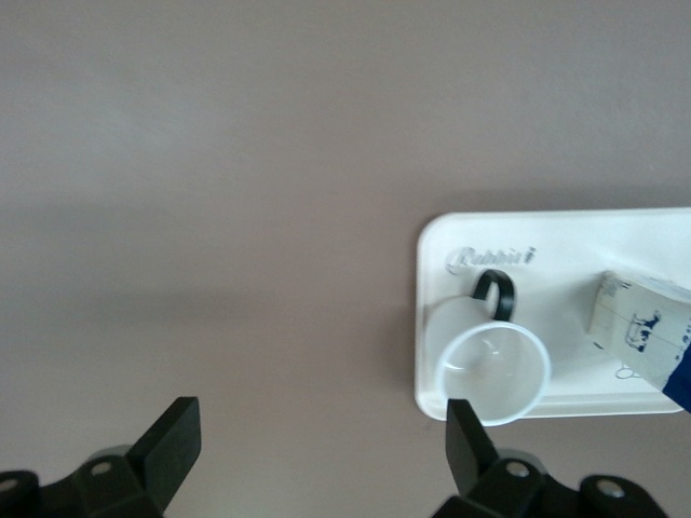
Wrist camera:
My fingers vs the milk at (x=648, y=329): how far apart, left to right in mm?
right 261
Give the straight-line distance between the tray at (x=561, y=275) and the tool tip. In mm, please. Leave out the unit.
339
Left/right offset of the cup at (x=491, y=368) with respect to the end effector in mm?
right 157
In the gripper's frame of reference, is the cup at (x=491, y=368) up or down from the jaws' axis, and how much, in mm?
down 69
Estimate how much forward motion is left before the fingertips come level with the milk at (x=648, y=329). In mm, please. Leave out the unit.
184
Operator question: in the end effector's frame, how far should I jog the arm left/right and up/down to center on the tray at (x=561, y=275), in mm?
right 222, up 28
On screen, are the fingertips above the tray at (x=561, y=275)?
no
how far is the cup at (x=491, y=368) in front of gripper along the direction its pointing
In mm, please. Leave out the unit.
261
